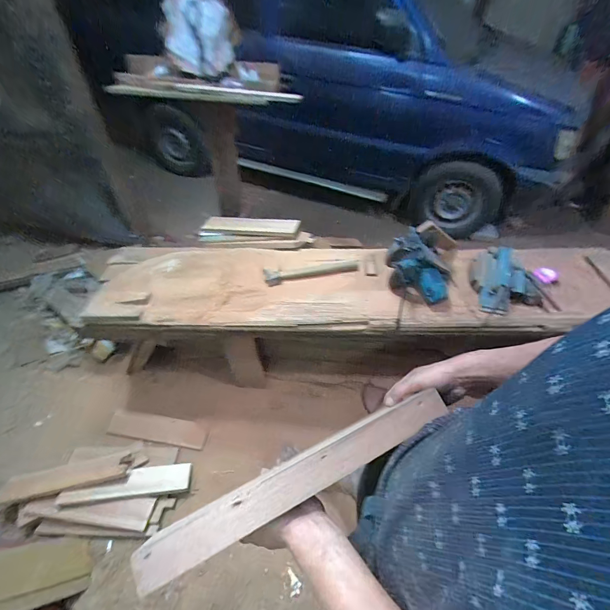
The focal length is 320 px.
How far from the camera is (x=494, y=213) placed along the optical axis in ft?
7.624

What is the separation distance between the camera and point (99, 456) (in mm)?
1340

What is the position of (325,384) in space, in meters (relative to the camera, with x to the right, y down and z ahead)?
(0.098, 0.382, 1.540)

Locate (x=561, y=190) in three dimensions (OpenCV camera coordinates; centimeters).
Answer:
(176.2, -78.9, 219.8)

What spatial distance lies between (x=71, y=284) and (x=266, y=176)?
5.302ft

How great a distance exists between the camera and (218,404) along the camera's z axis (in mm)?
1516

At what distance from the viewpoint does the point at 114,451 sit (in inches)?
53.37

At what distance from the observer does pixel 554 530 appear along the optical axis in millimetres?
184

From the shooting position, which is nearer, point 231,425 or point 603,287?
point 603,287

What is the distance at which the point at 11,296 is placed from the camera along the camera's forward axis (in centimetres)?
192.6

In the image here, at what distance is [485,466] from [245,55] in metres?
1.426

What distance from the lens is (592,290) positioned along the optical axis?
3.441 feet

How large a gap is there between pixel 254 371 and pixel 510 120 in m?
1.772

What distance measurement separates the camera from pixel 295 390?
1.553 metres

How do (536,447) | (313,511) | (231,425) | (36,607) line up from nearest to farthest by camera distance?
(536,447), (313,511), (36,607), (231,425)

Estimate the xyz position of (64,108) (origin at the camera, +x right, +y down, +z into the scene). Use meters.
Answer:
(-1.197, -0.978, 1.588)

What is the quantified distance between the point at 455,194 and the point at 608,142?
92.6 cm

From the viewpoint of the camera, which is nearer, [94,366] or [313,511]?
[313,511]

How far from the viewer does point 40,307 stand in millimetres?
1860

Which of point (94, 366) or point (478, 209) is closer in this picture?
point (94, 366)

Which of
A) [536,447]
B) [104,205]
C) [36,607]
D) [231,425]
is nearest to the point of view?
[536,447]

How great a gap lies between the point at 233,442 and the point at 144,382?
52.4cm

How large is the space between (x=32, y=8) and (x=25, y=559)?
1.978 meters
